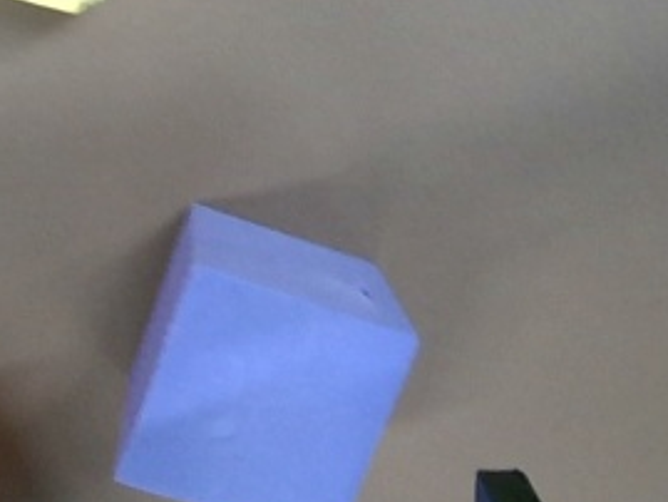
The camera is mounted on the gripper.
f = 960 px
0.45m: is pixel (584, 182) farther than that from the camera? no
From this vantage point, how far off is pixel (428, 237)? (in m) approx. 0.297m
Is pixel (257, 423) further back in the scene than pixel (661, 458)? no
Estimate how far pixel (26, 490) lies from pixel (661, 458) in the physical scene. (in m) approx. 0.204m
